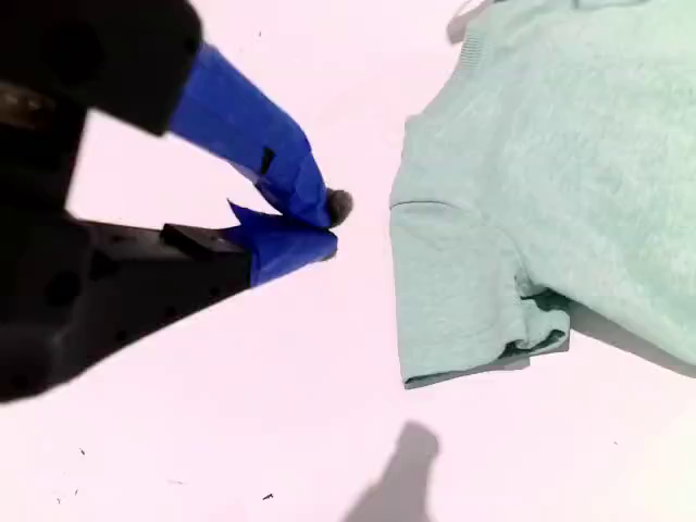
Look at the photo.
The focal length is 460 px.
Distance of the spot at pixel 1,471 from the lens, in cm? 25.1 centimeters
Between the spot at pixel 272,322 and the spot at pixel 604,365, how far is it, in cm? 13.0 centimeters
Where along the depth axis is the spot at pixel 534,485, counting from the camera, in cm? 13.1 centimeters
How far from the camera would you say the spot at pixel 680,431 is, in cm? 12.2 centimeters
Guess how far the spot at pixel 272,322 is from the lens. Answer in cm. 20.5 centimeters
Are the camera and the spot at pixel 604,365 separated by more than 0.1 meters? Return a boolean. true
